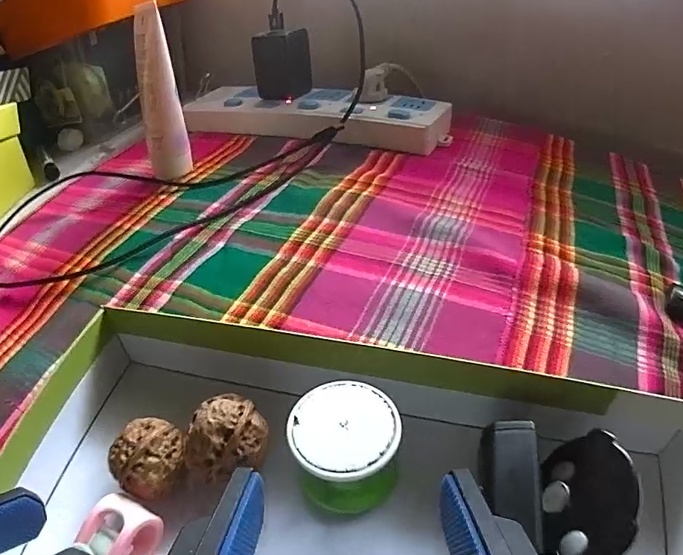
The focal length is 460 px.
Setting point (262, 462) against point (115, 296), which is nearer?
point (262, 462)

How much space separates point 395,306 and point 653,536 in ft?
0.50

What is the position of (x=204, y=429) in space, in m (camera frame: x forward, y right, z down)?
(0.136, -0.044, 0.047)

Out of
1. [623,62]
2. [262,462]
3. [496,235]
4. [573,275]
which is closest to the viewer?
[262,462]

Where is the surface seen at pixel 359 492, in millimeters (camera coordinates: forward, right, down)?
(136, 6, 69)

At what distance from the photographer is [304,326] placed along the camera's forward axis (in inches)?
8.18

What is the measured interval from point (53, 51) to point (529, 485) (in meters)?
0.57

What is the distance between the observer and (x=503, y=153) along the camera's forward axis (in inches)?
14.15

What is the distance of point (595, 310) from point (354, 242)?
0.14m

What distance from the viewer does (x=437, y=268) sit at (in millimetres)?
238

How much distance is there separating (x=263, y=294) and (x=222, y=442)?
101mm

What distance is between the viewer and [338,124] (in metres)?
0.37

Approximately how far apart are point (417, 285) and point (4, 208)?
0.40 m

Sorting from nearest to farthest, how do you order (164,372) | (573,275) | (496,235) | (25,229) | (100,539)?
(100,539) < (164,372) < (573,275) < (496,235) < (25,229)

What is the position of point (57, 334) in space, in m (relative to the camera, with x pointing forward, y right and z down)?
(0.218, -0.157, 0.025)

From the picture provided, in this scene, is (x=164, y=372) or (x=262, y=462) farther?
(x=164, y=372)

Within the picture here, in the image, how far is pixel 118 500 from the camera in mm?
123

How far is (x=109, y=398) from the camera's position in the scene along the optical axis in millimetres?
179

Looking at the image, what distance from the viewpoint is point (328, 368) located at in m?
0.16

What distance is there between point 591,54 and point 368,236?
1.115 ft

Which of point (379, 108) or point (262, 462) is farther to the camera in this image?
point (379, 108)

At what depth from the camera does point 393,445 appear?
0.12 m

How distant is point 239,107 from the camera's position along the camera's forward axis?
40.8cm
